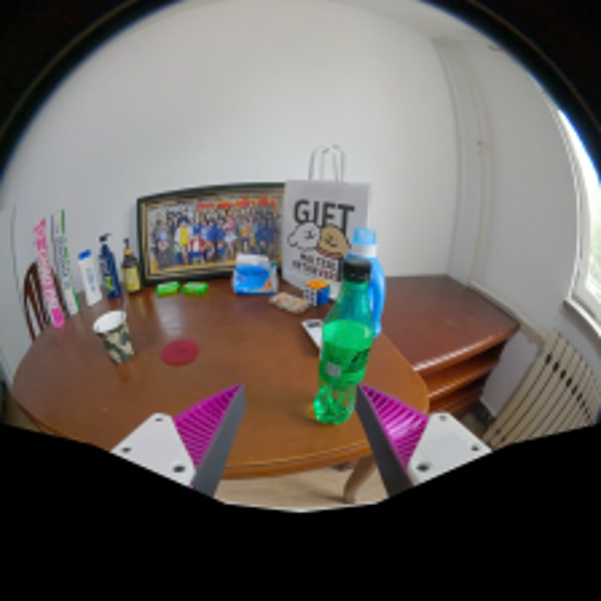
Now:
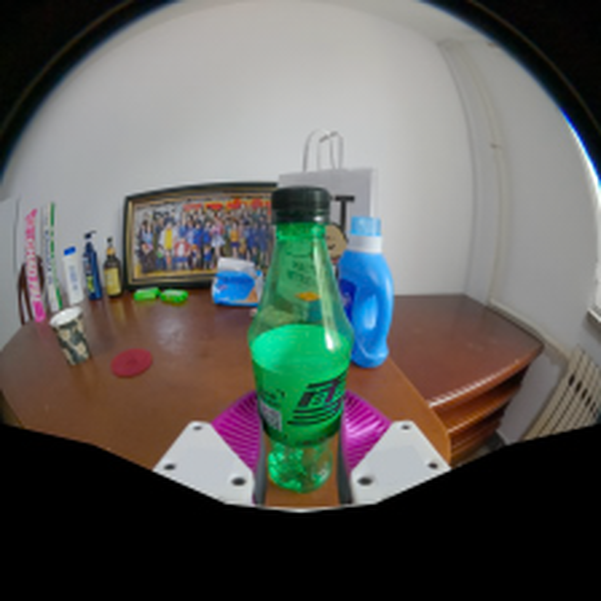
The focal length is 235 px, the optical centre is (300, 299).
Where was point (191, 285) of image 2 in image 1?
[207, 277]
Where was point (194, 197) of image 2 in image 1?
[205, 197]
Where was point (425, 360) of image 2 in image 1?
[410, 334]
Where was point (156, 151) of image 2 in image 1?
[163, 153]
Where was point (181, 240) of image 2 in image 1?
[195, 236]
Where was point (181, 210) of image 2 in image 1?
[193, 210]
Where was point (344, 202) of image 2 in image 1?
[346, 210]
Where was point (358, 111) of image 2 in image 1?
[352, 112]
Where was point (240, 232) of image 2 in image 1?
[250, 228]
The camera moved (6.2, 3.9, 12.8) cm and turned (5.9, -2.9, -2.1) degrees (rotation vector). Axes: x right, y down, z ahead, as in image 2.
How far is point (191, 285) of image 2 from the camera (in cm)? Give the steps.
Match in image 1: (207, 277)
Lens distortion: too large to triangulate
Depth by eye ≈ 72.9 cm
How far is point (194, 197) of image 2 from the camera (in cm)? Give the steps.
Match in image 1: (205, 197)
Lens distortion: too large to triangulate
Depth by eye ≈ 69.2 cm
